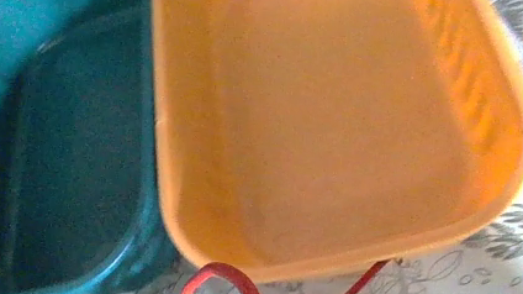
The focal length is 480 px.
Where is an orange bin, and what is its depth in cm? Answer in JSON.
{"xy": [347, 120], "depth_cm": 28.0}
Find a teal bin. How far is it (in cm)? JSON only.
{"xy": [35, 210], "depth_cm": 33.4}
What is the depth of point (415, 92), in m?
0.271
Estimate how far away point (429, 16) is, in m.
0.282
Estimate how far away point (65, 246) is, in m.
0.312
